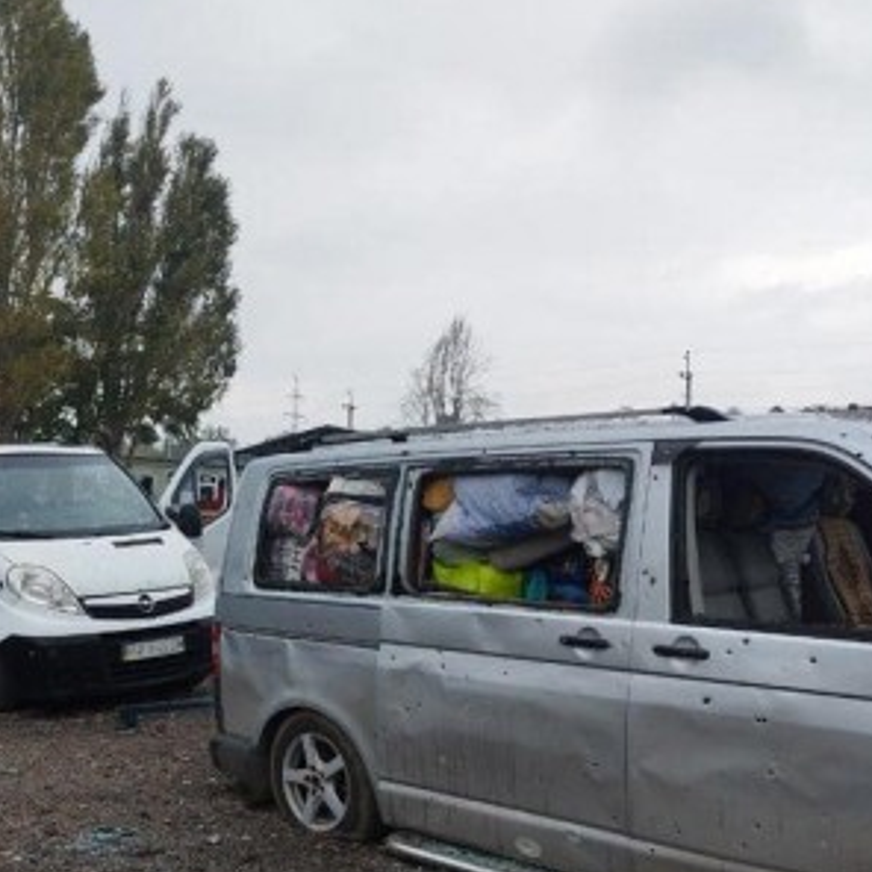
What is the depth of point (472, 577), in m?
5.070
